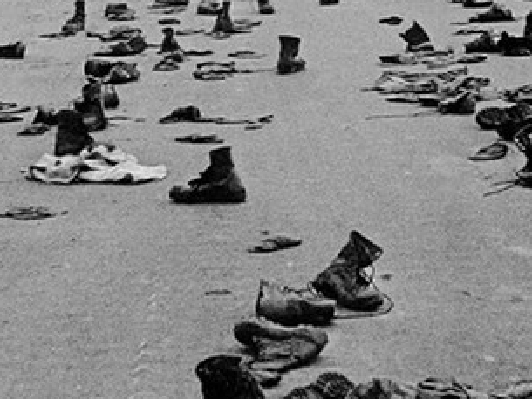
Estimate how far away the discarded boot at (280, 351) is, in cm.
614.1
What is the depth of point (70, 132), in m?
9.95
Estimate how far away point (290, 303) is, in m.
6.48
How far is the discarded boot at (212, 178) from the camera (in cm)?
868.8
